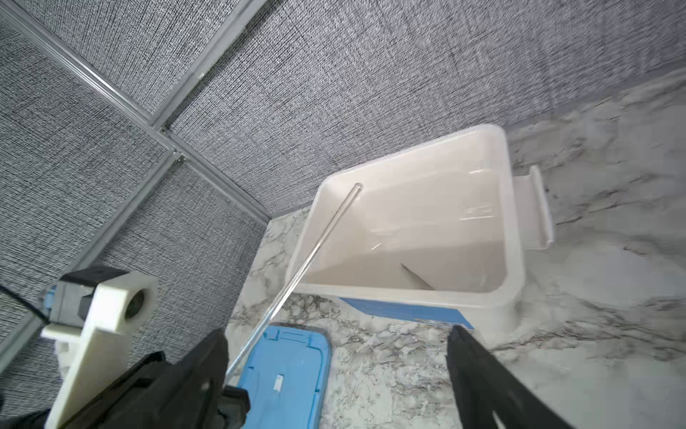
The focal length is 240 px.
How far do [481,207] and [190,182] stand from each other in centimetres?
85.4

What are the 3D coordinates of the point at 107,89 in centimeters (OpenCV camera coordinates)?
(-63.4, -30.7, 67.2)

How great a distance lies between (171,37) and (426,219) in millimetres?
684

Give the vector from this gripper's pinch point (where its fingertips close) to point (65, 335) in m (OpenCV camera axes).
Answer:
(-0.168, 0.026, 0.056)

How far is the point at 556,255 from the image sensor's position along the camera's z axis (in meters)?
0.339

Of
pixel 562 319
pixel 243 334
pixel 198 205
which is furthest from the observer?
pixel 198 205

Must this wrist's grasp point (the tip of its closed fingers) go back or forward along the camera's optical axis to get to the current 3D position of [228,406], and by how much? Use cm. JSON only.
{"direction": "forward", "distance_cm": 7.1}

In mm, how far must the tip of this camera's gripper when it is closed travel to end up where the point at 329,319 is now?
457

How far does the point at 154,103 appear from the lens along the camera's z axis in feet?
2.286

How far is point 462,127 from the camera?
56.7cm

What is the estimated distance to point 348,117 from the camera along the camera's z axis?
0.621 meters

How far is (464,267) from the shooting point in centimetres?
40.7

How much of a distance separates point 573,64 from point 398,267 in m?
0.475

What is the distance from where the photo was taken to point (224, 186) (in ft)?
2.949

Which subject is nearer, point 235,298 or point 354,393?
point 354,393

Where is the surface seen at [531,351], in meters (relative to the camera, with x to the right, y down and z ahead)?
(0.250, 0.172, 0.301)

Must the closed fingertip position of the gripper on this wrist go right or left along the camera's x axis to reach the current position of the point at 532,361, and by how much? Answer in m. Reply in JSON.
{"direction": "right", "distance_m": 0.247}

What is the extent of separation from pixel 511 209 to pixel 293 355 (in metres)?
0.479

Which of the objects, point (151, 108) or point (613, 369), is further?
point (151, 108)

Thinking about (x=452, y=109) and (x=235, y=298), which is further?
(x=235, y=298)

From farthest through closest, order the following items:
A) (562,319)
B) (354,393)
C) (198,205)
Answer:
(198,205)
(354,393)
(562,319)

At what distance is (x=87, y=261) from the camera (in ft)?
1.877

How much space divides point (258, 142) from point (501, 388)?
0.768 meters

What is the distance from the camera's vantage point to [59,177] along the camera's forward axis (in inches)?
22.79

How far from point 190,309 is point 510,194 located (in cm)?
84.6

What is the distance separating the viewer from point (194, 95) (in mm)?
654

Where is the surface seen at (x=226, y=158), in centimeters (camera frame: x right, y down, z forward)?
(-36.5, -15.4, 82.3)
